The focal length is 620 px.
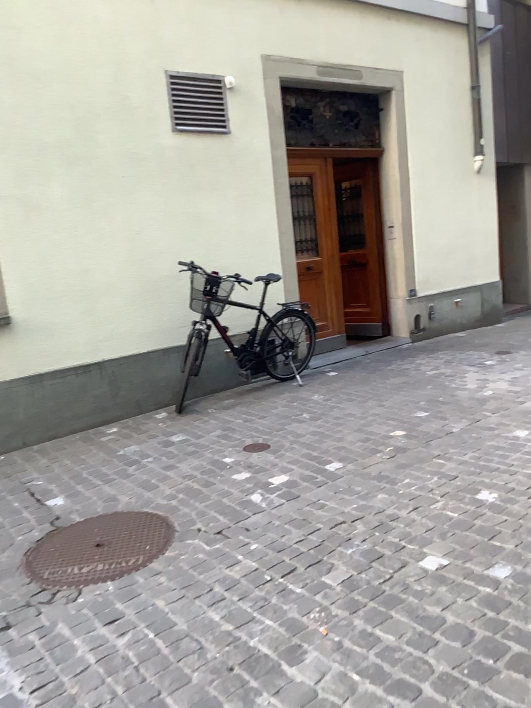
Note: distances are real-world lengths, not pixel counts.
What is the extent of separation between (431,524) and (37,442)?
3.12m

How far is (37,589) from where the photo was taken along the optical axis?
2.72 meters

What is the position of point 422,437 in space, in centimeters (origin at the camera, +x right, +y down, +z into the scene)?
(102, 54, 406)

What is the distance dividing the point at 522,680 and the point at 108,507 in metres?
2.34

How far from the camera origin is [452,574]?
237 centimetres

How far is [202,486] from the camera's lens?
3.63m

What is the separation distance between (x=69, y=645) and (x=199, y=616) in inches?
18.6

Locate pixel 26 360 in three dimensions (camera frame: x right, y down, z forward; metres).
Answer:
(-1.80, 0.05, 4.70)

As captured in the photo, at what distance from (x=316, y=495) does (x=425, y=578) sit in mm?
1014

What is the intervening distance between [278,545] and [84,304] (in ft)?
9.56

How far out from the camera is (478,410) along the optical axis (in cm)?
445

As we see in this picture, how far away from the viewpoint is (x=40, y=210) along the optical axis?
185 inches

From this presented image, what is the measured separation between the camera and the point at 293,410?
4913mm

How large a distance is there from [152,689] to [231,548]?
908mm

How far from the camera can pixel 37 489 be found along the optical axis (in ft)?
12.5

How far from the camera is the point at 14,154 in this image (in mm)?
4583

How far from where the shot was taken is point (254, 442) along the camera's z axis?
14.0 feet

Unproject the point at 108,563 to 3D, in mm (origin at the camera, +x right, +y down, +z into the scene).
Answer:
(-718, 956, 2874)

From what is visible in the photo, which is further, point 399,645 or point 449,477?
point 449,477
